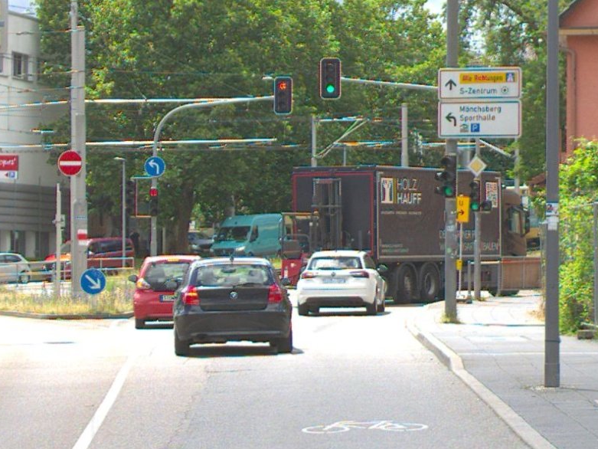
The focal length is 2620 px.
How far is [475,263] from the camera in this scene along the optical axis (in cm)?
7311

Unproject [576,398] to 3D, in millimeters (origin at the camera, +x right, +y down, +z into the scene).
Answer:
(2827, 1760, 26579)

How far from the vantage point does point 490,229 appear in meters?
65.0

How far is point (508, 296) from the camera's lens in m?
75.8

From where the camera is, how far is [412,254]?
69.9m

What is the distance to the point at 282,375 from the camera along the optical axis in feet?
110

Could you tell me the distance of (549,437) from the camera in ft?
69.8

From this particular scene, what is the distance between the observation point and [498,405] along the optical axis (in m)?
26.5

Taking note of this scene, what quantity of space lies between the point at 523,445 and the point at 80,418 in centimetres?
677

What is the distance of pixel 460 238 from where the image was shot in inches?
2851

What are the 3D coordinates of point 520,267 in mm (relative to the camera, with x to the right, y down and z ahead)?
(6389, 1209, 75500)

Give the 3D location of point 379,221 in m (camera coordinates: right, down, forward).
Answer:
(2.14, -0.07, 69.57)

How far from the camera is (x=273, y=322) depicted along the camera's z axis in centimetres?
3730
